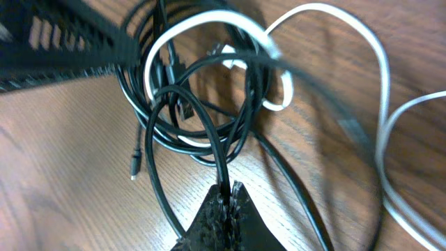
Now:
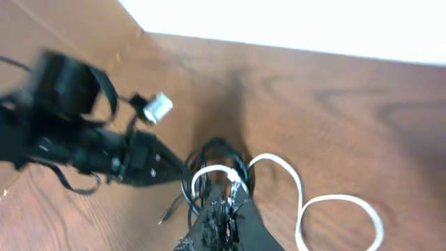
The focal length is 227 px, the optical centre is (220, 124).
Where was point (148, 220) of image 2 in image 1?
[92, 143]
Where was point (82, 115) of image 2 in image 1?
moved
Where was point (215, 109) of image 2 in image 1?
out of view
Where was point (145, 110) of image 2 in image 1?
out of view
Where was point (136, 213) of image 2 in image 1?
[75, 132]
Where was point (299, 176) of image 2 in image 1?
[386, 47]
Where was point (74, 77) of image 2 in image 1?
moved
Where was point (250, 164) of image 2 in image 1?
[268, 31]
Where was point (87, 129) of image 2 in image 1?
moved
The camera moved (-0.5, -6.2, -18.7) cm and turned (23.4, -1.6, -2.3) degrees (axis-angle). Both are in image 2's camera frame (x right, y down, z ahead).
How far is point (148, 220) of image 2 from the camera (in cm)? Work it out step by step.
Match in image 1: (92, 143)
Lens distortion: small
Corrected for the turn = (92, 143) rotated by (-23.4, 1.6, 2.3) degrees = (82, 238)
Shift in x = 82 - 148 = -66 px
Pixels from centre = 82 - 220 = -138 px
Depth = (focal length × move right - pixels from centre × move ahead) / shift = (227 × (-0.5) - (-138) × (-18.7)) / (-66) = (-113.5 - 2580.6) / (-66) = -2694.1 / (-66) = 40.8 cm
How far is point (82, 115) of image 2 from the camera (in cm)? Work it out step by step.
Match in image 1: it moved, so can't triangulate
Depth by eye ≈ 25.9 cm
